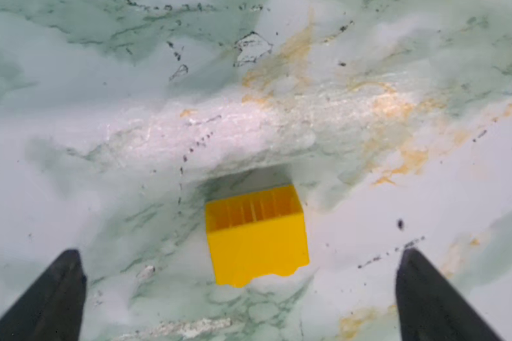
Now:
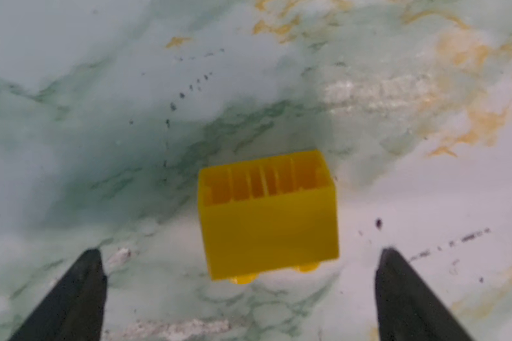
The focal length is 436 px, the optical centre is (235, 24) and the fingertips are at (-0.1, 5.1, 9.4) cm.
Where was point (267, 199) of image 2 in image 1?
[256, 223]
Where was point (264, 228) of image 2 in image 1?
[255, 245]
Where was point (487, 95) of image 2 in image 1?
[413, 138]
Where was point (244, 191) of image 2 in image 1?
[239, 218]
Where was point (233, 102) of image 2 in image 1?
[228, 153]
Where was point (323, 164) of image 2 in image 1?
[296, 194]
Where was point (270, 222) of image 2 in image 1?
[259, 240]
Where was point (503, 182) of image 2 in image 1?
[431, 201]
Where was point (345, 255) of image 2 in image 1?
[316, 262]
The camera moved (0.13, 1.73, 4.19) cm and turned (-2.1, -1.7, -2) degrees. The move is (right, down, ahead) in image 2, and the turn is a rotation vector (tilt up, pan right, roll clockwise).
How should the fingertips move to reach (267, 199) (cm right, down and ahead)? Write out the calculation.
Same point in image 1: (256, 223)
Lens distortion: small
With the camera's turn undone = (256, 223) rotated by (2.1, 1.7, 2) degrees = (262, 205)
Parallax in y = 205 - 199 = 6 px, too small to triangulate
Depth by eye: about 9.8 cm
Right of the camera: about 0.7 cm
Down from the camera: about 3.7 cm
From the fingertips = (right, down, depth) - fingertips = (0.7, 3.7, 9.8) - (-0.1, 5.1, 9.4) = (0.8, -1.4, 0.4) cm
Between the fingers? maybe
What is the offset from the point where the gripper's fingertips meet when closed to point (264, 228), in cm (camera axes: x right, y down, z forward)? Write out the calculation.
Same point in image 1: (255, 245)
Lens distortion: small
With the camera's turn undone = (255, 245) rotated by (2.1, 1.7, 2) degrees = (260, 226)
Parallax in x = 260 - 264 = -4 px, too small to triangulate
Depth by eye: about 10.0 cm
Right of the camera: about 0.7 cm
Down from the camera: about 4.4 cm
From the fingertips = (right, down, depth) - fingertips = (0.7, 4.4, 10.0) - (-0.1, 5.1, 9.4) = (0.8, -0.7, 0.6) cm
Between the fingers? maybe
